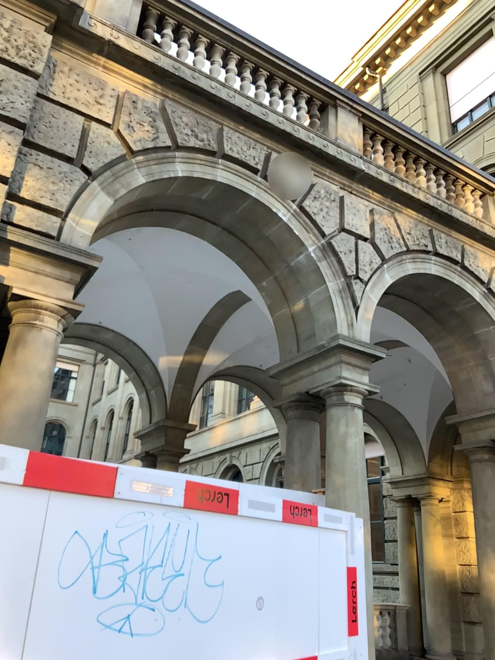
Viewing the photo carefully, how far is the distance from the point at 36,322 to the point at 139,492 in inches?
67.8

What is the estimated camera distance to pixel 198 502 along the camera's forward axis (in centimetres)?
321

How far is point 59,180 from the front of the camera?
429 cm

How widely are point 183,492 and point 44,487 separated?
2.90ft

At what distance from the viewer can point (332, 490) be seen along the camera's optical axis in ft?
16.4

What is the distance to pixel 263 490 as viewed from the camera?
12.5 feet

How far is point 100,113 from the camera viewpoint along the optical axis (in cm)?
475

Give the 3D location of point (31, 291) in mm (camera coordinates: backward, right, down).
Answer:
(-3941, -1548, -228)

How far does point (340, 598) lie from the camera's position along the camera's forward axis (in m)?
4.29

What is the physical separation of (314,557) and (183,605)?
1.41 metres

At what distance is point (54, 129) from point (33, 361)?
188 cm

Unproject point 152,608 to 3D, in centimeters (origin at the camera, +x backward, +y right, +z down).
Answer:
(-277, -48, 144)

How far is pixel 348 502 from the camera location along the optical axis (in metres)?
4.95

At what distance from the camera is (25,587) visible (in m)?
2.29

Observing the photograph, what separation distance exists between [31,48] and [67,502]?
361 cm

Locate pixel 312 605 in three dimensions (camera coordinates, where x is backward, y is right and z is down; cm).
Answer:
(-392, 47, 202)

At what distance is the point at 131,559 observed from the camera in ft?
8.93
